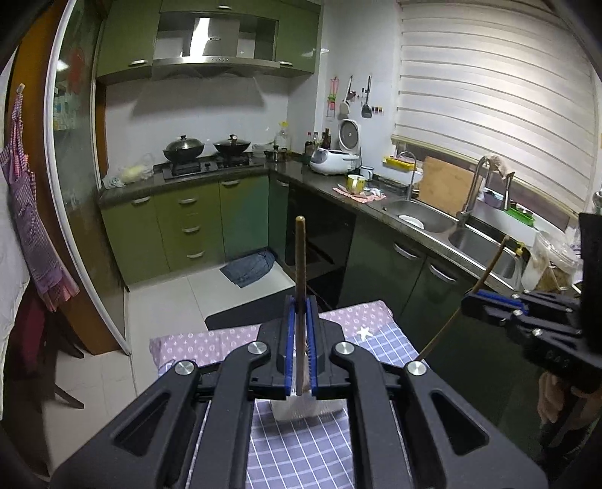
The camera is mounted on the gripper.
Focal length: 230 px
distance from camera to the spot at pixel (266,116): 196.4 cm
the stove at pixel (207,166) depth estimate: 153.4 cm
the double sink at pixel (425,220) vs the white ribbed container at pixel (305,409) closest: The white ribbed container
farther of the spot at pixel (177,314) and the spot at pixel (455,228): The spot at pixel (177,314)
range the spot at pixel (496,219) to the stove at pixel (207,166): 190.4 cm
